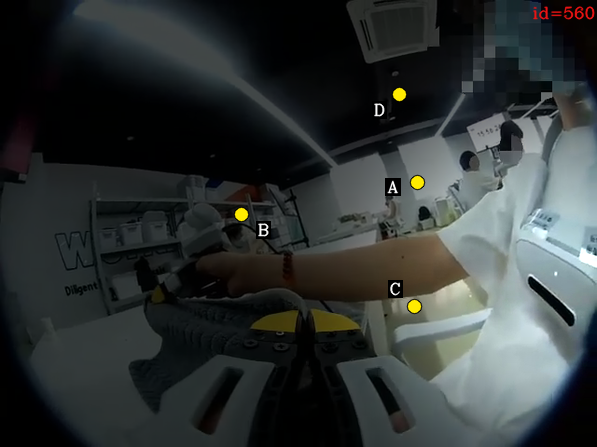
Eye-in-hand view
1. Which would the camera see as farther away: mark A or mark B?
mark A
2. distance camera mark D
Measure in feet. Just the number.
9.5
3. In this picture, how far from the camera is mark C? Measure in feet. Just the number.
5.3
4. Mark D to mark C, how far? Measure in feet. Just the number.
12.1
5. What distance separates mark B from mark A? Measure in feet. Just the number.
16.6
